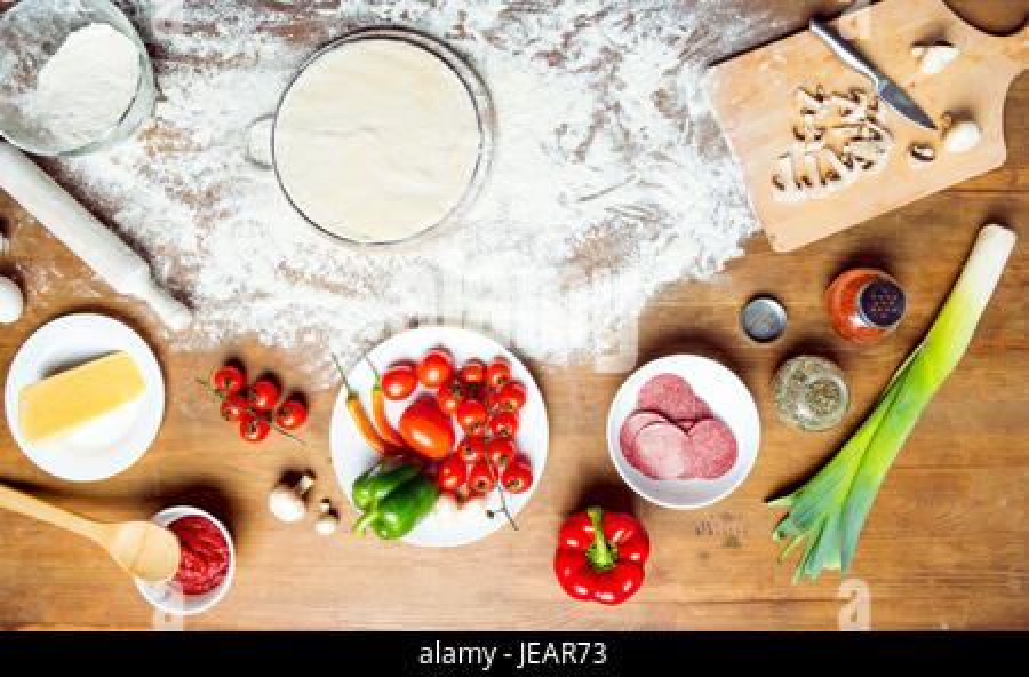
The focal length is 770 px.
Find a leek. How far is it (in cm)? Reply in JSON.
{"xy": [888, 421], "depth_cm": 91.8}
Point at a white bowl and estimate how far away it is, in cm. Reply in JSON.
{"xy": [721, 408], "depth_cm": 92.5}
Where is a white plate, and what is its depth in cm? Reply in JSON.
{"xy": [460, 353], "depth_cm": 92.9}
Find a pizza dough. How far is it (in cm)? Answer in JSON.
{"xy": [376, 140], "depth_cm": 88.8}
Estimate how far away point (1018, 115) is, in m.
0.927
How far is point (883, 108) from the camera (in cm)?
91.6
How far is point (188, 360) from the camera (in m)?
0.954
